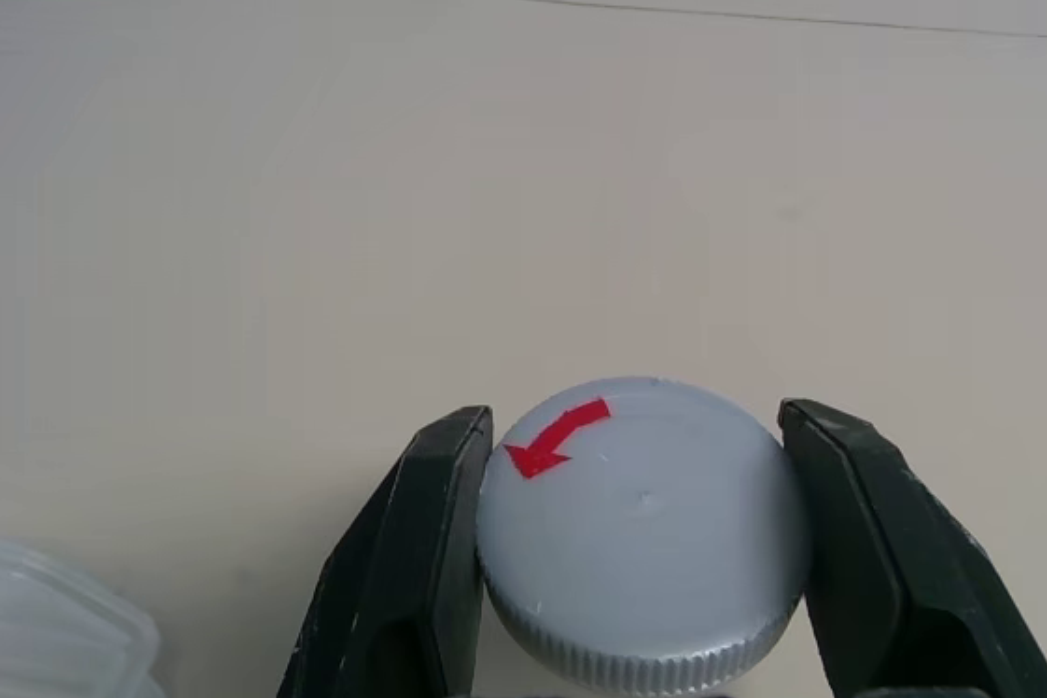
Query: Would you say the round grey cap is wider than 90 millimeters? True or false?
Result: false
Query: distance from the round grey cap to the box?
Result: ~126 millimeters
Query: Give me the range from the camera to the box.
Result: ~146 millimeters
